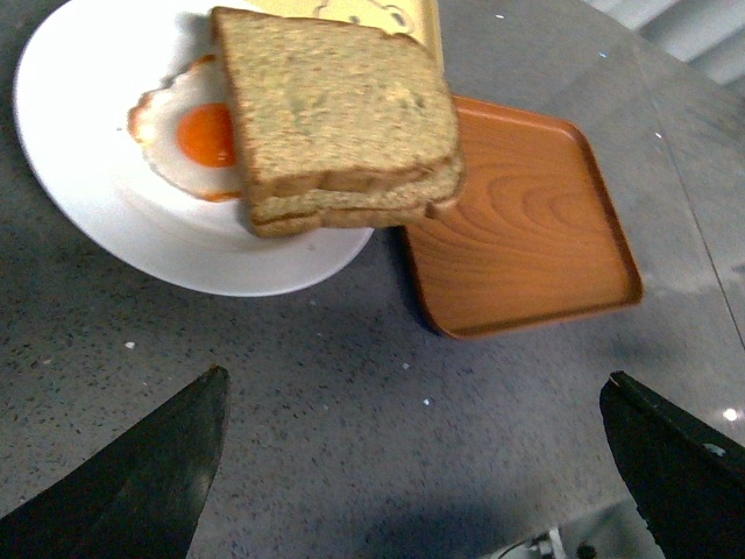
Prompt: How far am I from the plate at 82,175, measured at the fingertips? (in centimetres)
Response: 21.6 cm

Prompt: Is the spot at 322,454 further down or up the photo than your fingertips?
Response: down

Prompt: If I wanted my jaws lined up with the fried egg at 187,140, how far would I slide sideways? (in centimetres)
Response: left: 11.2 cm

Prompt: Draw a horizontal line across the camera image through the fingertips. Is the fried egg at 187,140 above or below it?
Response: above

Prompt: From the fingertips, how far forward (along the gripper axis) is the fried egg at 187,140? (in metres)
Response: 0.190 m

